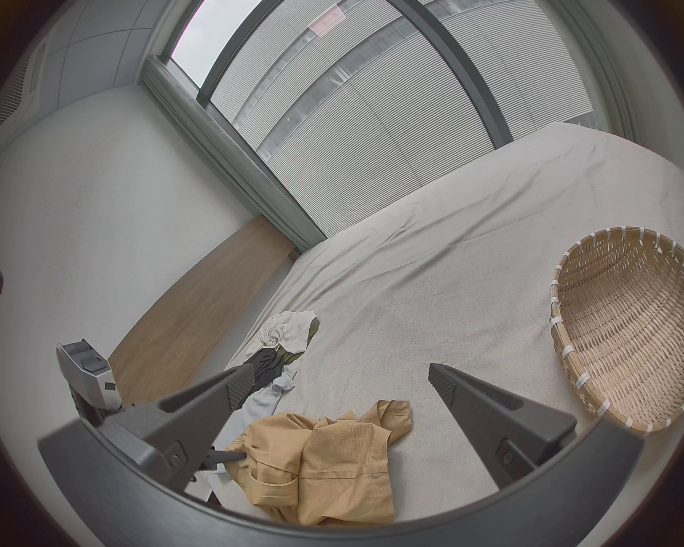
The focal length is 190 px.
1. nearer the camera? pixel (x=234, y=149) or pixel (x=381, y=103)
pixel (x=381, y=103)
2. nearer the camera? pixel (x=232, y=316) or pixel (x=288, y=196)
pixel (x=232, y=316)
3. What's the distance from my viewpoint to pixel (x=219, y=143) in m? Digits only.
1.041
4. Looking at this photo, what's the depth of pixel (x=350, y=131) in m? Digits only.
0.982
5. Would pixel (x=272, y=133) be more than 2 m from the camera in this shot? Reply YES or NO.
NO
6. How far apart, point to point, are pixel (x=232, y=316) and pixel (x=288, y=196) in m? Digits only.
0.927
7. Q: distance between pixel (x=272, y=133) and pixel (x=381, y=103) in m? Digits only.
0.770
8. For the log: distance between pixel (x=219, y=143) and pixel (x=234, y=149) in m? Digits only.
0.141
